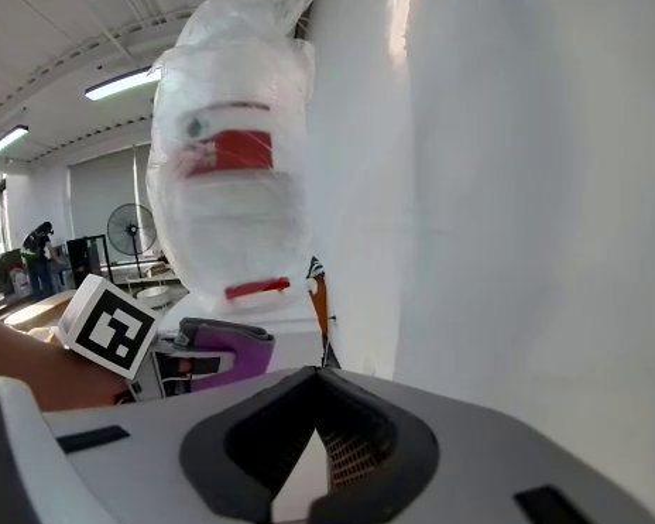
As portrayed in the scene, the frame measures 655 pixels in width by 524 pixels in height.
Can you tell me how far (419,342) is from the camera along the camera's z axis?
487 millimetres

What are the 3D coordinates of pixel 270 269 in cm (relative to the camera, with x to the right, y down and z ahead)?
(-9.1, 1.1, 33.1)

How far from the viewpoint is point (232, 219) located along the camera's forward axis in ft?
0.92

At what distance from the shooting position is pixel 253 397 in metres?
0.08

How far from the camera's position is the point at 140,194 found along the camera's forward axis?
2901 millimetres

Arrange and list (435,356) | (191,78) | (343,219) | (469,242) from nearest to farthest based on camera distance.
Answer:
1. (191,78)
2. (469,242)
3. (435,356)
4. (343,219)

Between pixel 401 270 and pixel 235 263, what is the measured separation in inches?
16.54

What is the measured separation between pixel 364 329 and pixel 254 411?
2.715 ft

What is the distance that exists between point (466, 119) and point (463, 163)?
76mm

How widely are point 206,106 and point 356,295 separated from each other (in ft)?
2.73

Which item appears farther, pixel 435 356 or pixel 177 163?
pixel 435 356

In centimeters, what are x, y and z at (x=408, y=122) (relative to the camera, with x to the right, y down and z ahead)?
(19.5, -33.1, 43.6)

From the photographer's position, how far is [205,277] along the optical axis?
1.009 feet

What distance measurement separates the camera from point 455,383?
1.197 feet

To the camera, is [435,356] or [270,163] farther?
[435,356]

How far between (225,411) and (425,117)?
53.8 cm

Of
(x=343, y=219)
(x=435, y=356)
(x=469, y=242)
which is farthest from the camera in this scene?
(x=343, y=219)

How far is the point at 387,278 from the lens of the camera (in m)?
0.64

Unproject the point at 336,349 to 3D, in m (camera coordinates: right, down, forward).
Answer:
(0.063, 0.582, 1.354)

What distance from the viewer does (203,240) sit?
0.28 m

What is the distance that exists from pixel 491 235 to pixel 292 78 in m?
0.40

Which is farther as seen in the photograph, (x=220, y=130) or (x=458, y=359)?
(x=458, y=359)

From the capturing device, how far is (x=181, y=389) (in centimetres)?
18.5
